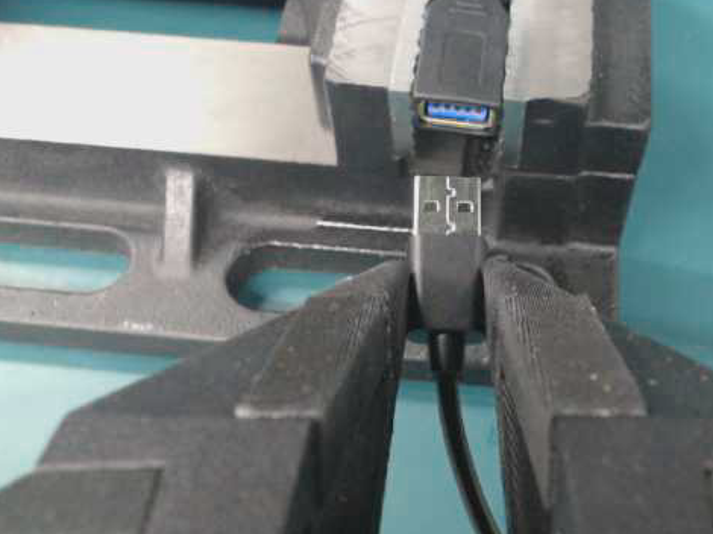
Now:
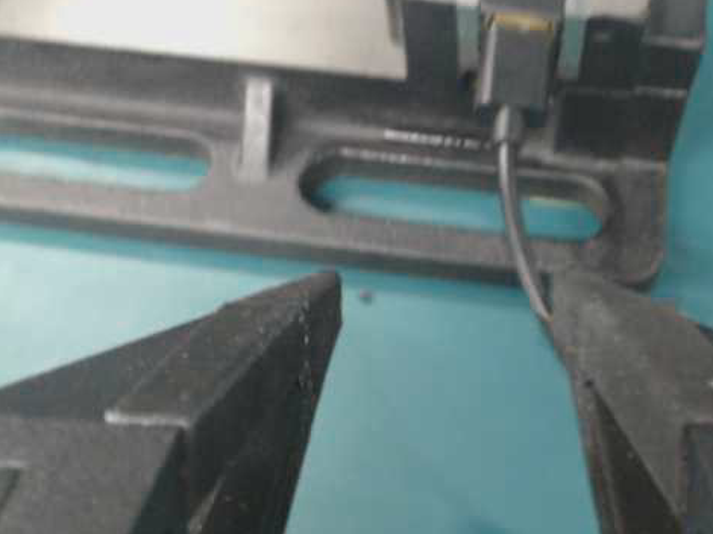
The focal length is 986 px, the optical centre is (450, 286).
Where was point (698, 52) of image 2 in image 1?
[645, 133]
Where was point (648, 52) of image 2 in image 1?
[592, 136]
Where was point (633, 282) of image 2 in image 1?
hidden
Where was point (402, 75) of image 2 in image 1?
[333, 161]
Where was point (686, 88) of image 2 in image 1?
[633, 171]
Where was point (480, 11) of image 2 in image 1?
[413, 97]
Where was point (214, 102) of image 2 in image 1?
[132, 194]
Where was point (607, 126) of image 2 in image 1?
[552, 211]
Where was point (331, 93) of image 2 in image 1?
[258, 182]
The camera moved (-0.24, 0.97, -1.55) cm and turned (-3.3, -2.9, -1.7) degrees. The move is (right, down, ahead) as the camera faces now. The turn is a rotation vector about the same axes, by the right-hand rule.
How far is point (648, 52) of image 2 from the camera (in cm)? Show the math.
Same point in image 1: (592, 136)
Lens distortion: small
Without the rotation = (592, 136) rotated by (3.3, 2.9, 1.7) degrees = (650, 81)
Disparity in y = 81 - 52 = 29 px
Pixels from centre = 81 - 286 = -205 px
Depth = (focal length * move down - pixels from centre * move ahead) / disparity = (986 * 0.97 - (-205) * (-1.55)) / 29 = (956.42 - 317.75) / 29 = 638.67 / 29 = 22.0 cm
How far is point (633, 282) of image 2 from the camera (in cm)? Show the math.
Same point in image 1: hidden, so can't triangulate
Estimated depth ~ 23.5 cm
